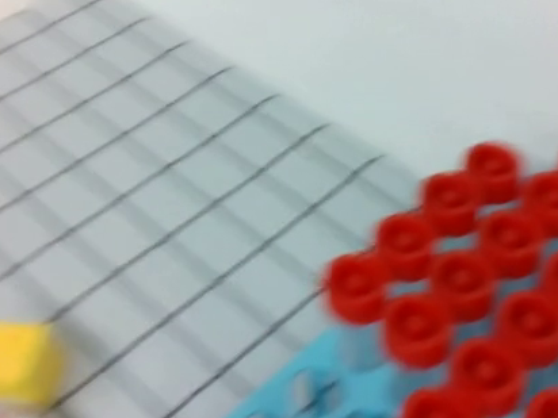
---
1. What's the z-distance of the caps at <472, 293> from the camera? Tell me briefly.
About 13.9 in from the camera.
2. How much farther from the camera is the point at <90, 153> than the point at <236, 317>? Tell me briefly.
About 3.9 in further away.
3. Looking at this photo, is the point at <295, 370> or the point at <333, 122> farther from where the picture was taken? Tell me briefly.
Farther: the point at <333, 122>
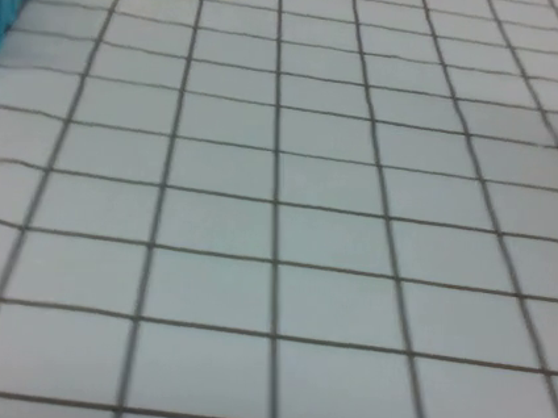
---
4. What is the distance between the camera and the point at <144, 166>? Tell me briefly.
Around 13.1 in.
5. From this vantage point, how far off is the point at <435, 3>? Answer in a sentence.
Its depth is about 20.7 in.
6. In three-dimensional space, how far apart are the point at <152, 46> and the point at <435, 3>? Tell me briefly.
8.1 in or so.
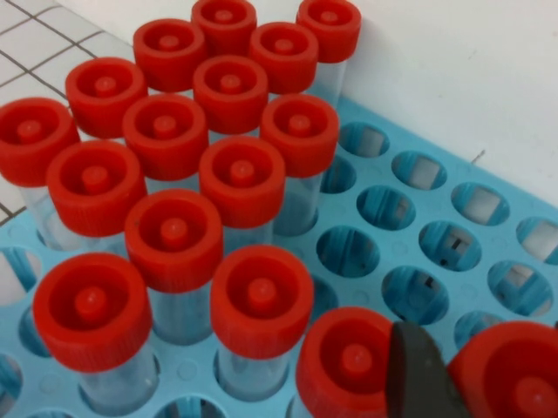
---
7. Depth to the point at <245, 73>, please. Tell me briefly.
Maybe 7.1 in.
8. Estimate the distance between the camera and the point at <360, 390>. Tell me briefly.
5.4 in from the camera.
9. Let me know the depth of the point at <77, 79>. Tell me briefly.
About 6.8 in from the camera.
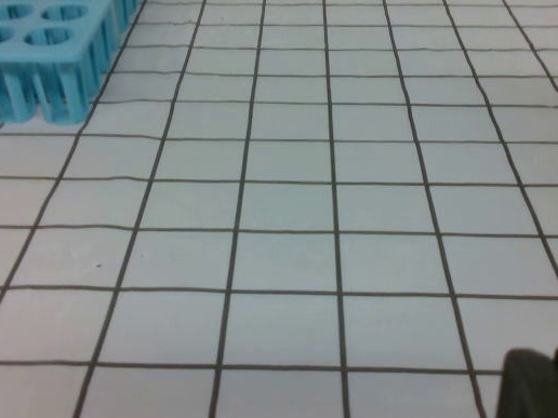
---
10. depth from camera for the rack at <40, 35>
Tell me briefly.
14.3 in.
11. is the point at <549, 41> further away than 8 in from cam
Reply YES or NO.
YES
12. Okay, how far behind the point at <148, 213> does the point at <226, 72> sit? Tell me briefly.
Just about 4.2 in.
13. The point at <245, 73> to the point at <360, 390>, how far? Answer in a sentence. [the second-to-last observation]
It comes to 4.2 in.
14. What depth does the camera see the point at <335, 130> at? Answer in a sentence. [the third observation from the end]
I'd say 15.1 in.
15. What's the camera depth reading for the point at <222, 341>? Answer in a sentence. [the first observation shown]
Its depth is about 18.0 in.
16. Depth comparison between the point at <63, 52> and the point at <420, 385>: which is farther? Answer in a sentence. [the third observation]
The point at <63, 52>, it's more distant.
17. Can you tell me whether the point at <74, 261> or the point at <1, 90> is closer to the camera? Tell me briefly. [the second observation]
The point at <74, 261>, it seems.
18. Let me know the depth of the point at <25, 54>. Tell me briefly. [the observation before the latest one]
About 14.3 in.
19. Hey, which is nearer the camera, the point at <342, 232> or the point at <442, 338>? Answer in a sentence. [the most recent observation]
I'd say the point at <442, 338>.
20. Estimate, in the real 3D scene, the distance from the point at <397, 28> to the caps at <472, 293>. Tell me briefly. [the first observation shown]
approx 6.4 in
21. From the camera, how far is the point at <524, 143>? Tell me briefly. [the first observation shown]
Looks like 16.6 in.
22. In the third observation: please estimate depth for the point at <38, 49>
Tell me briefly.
About 14.5 in.
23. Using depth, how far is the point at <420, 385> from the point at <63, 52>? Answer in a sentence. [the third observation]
That's roughly 14.0 in.
